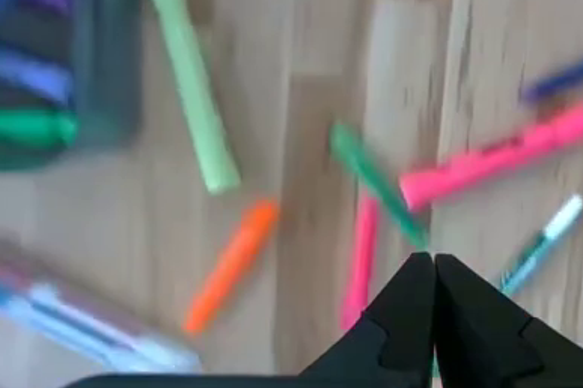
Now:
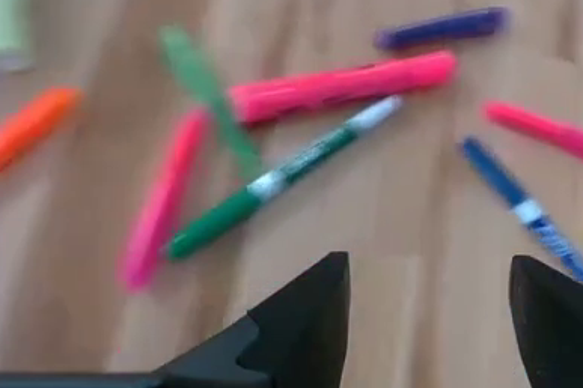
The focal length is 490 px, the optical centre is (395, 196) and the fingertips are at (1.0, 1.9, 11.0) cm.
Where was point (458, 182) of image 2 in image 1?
out of view
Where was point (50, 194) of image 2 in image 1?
[278, 285]
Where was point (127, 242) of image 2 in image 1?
[336, 316]
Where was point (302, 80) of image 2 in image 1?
[456, 167]
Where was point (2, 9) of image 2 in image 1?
[213, 151]
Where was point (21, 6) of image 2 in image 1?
[224, 141]
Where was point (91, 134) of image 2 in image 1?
[295, 234]
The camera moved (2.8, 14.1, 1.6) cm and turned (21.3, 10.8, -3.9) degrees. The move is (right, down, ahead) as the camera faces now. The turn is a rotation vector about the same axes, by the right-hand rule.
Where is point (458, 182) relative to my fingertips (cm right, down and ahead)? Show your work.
Same point in image 1: out of view, so can't triangulate
Depth: about 27.1 cm
Right of the camera = (x - centre x) * depth / focal length = (458 - 395) * 27.1 / 490 = 3.5 cm
Down from the camera = (y - centre y) * depth / focal length = (182 - 196) * 27.1 / 490 = -0.8 cm
Offset = (right, down, depth) - fingertips = (3.5, -0.8, 27.1) - (1.0, 1.9, 11.0) = (2.5, -2.7, 16.1) cm
Is that point where the fingertips would close? no
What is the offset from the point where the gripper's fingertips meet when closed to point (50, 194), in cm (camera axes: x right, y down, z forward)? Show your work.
Same point in image 1: (278, 285)
Lens distortion: small
Without the rotation = (278, 285) rotated by (-21.3, -10.8, 3.9) degrees = (131, 499)
Shift in y = 499 - 194 = 305 px
Pixels from centre = 499 - 196 = 303 px
Depth = (focal length * move down - pixels from centre * move ahead) / shift = (490 * 14.1 - 303 * 1.6) / 305 = (6909 - 484.8) / 305 = 6424.2 / 305 = 21.1 cm
Right of the camera: about -15.1 cm
Down from the camera: about -0.1 cm
Offset = (right, down, depth) - fingertips = (-15.1, -0.1, 21.1) - (1.0, 1.9, 11.0) = (-16.1, -2.0, 10.1) cm
Is that point where the fingertips would close? no
